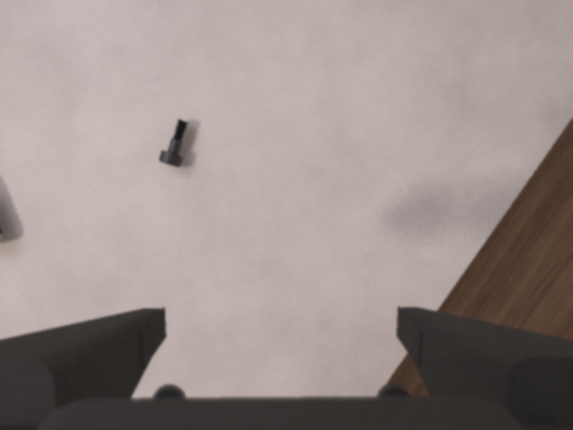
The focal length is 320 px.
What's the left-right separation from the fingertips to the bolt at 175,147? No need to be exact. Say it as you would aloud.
left: three inches

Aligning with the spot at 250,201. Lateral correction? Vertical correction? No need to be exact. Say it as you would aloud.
left: one inch, up: one inch

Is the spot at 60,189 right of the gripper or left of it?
left

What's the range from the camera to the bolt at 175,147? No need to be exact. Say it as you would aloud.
nine inches

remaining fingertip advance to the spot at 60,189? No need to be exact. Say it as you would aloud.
five inches

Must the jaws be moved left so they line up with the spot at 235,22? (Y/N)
Y

